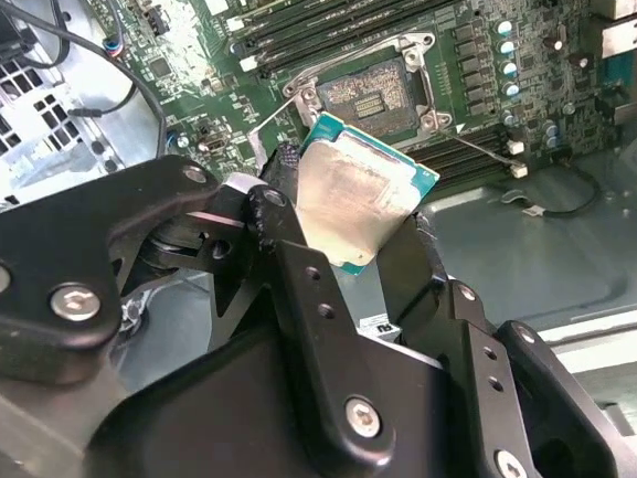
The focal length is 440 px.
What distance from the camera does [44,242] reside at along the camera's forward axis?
0.217 feet

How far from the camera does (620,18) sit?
0.241 meters

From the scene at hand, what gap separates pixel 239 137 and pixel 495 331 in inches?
9.60

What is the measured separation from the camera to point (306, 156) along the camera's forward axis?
0.136 m

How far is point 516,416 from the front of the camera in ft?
0.262

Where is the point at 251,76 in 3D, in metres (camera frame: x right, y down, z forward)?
(-0.045, -0.108, 0.287)

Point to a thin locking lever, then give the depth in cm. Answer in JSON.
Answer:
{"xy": [267, 118], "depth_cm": 30.4}

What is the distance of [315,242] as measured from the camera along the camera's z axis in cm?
15.6

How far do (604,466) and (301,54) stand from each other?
0.260 metres

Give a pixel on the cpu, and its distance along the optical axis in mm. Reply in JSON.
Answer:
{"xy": [356, 192], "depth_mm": 143}

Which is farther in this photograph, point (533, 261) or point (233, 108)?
point (233, 108)

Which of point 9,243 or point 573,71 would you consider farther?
point 573,71

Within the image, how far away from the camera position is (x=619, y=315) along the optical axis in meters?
0.208

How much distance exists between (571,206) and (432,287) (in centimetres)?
21.4

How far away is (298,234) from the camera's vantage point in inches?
4.04

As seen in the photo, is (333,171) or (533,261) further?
(533,261)

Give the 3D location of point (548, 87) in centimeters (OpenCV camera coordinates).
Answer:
(15.3, -10.1, 28.8)

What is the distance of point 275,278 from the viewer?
8.6cm
